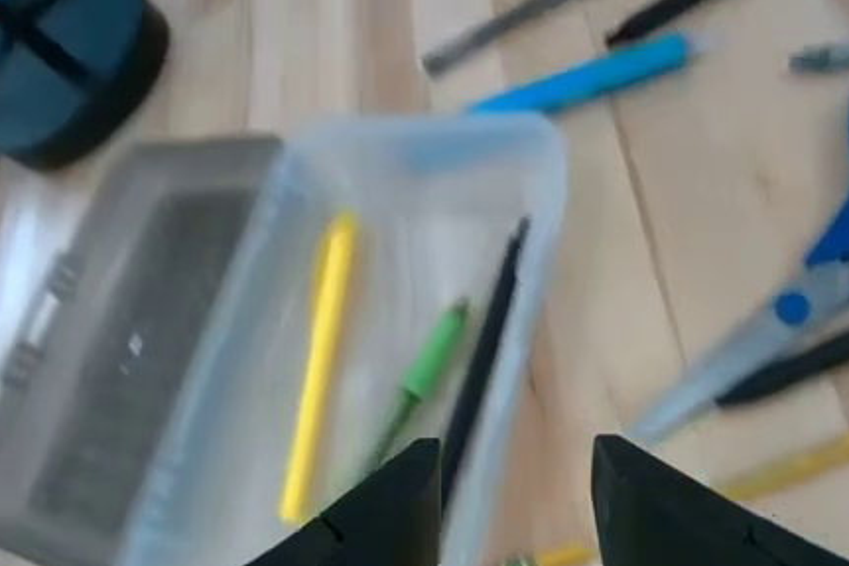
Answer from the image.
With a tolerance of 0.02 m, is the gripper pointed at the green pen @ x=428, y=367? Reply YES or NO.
NO
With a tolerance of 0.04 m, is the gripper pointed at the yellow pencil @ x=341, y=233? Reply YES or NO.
NO
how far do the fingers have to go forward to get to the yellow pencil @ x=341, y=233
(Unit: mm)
195 mm
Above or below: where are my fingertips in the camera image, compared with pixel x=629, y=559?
above
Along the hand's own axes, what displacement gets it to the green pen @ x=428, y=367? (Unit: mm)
24 mm to the left, 34 mm down, 136 mm forward
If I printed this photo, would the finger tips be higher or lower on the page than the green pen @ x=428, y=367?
lower
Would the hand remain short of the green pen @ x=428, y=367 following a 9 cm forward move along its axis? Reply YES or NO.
YES
